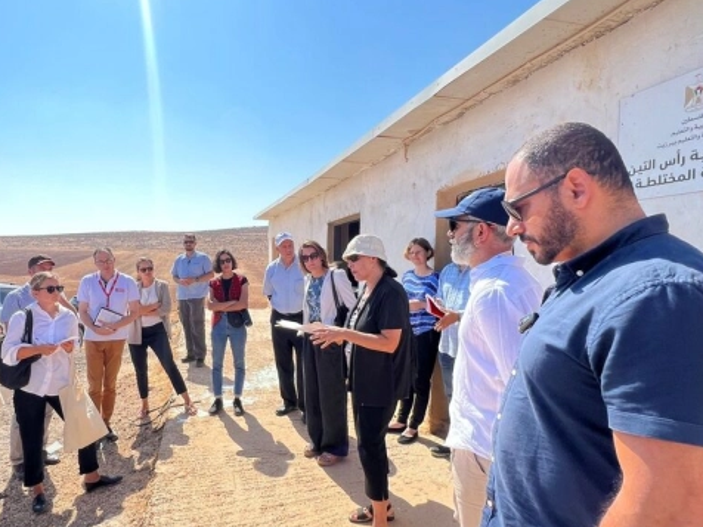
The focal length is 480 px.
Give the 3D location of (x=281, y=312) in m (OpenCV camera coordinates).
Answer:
(-0.81, 0.55, 5.34)

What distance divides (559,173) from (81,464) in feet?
13.4

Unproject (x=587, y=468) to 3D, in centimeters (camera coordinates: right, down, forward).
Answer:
(48, 43, 107)

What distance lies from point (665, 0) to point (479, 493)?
9.04ft

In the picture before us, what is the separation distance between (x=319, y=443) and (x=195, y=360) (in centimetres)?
421

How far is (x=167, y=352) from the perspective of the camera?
198 inches

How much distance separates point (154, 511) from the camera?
10.6 ft

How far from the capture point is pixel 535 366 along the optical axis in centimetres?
112

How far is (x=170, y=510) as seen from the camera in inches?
129

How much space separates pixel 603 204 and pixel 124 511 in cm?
379

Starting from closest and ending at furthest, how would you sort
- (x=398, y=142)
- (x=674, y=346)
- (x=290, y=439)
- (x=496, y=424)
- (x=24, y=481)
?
1. (x=674, y=346)
2. (x=496, y=424)
3. (x=24, y=481)
4. (x=290, y=439)
5. (x=398, y=142)

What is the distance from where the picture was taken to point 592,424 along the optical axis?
1048mm

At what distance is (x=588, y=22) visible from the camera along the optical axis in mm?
3167

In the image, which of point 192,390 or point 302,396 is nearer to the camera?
point 302,396

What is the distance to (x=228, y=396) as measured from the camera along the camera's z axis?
19.6 ft

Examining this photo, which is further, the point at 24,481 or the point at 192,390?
the point at 192,390

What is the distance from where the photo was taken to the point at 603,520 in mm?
1006

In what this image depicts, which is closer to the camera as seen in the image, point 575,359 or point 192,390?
point 575,359

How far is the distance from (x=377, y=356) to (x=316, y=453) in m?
1.76

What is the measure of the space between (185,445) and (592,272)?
166 inches

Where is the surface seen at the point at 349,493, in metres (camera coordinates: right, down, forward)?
(-0.04, 1.74, 3.64)

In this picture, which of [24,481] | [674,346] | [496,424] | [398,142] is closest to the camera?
[674,346]

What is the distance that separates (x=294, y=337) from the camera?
198 inches
